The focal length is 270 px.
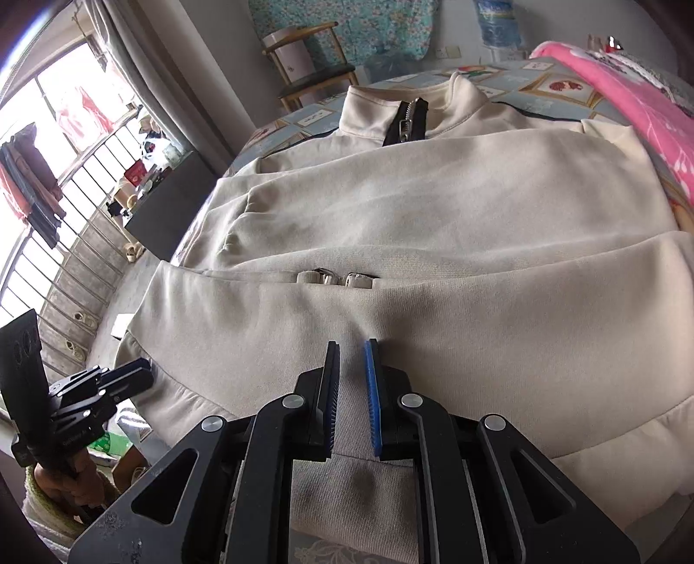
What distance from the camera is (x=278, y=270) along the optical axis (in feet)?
0.52

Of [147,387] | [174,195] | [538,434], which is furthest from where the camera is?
[174,195]

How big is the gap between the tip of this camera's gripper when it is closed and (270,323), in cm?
5.5

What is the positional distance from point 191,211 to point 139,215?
1.037 ft

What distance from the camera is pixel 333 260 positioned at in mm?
149

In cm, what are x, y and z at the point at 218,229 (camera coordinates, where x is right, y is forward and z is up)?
(-13.7, 24.0, 5.5)

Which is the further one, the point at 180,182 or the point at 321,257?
the point at 180,182

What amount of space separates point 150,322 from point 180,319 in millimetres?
57

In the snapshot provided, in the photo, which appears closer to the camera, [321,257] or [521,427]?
[521,427]

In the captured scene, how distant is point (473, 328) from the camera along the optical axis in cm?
10.4

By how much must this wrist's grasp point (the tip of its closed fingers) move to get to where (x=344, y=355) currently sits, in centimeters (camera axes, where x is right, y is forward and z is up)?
(-0.6, -0.5, 0.3)

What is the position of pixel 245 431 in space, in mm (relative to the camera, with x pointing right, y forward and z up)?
(-35, 72, -48)

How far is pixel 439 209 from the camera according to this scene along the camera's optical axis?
166 millimetres

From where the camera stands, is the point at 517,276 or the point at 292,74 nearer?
the point at 517,276

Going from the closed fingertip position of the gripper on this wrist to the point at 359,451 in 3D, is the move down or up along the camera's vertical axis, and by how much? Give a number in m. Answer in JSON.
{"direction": "down", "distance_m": 0.034}

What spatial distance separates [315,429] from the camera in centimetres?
7.1

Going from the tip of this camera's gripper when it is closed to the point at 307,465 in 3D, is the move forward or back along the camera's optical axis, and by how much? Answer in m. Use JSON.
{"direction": "back", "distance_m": 0.034}

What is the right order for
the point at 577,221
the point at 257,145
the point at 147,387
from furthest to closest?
1. the point at 257,145
2. the point at 147,387
3. the point at 577,221

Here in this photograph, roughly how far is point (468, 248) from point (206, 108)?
1.86 metres

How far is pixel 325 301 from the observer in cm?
13.6

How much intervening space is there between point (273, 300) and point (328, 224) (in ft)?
0.25

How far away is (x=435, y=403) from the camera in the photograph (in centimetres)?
7.5

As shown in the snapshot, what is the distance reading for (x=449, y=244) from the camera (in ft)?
0.48

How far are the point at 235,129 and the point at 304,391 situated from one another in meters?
1.81

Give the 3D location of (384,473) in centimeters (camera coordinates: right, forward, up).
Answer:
(1.2, 8.7, -7.6)

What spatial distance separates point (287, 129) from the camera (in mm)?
418

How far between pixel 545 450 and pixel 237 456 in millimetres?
116
